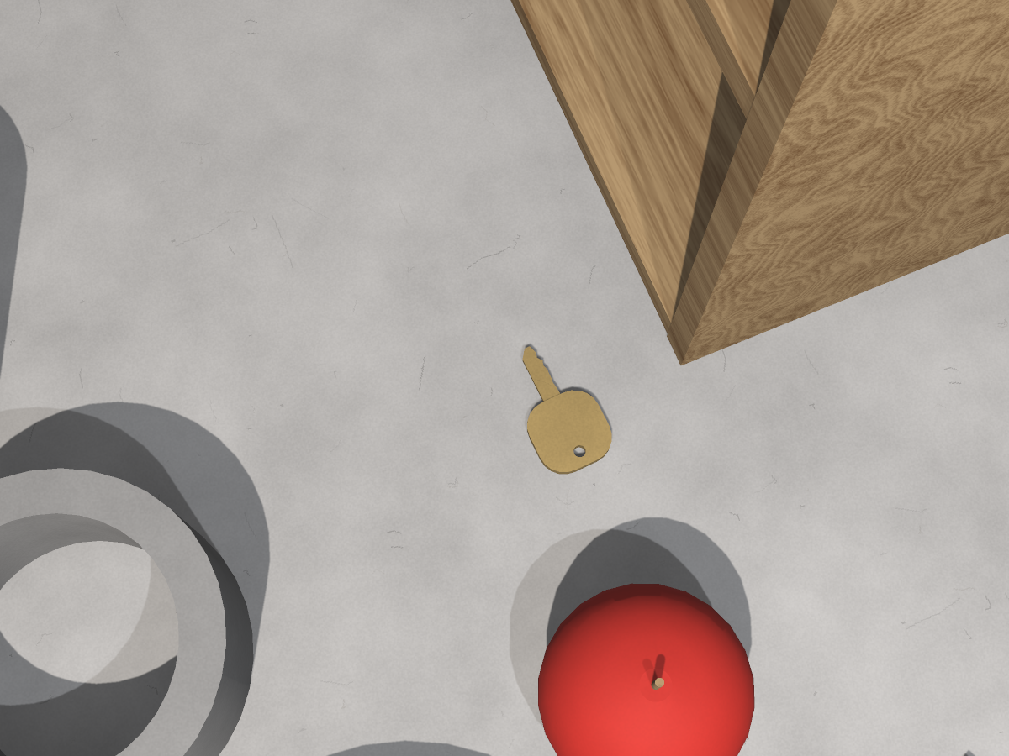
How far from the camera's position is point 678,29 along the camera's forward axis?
0.508 metres

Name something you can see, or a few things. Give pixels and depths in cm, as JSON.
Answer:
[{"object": "key", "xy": [564, 422], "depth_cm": 47.7}]

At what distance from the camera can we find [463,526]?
1.543ft

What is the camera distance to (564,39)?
1.662ft

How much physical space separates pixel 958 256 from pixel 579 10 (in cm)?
15.7

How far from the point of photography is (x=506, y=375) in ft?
1.590

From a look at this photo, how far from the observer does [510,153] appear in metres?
0.507

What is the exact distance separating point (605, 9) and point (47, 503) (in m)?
0.253

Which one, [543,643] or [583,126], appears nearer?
[543,643]

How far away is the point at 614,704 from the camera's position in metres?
0.399

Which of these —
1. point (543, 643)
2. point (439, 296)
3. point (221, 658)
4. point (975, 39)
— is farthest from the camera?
point (439, 296)

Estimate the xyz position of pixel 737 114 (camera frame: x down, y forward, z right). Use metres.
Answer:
(-0.091, 0.499, 0.080)

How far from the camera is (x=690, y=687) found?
400 mm

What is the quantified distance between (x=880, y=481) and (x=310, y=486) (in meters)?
0.187

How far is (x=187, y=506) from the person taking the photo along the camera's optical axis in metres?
0.472

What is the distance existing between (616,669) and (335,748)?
10.3 centimetres

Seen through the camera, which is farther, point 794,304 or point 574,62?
point 574,62

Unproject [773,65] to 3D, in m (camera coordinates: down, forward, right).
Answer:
(-0.066, 0.303, 0.056)
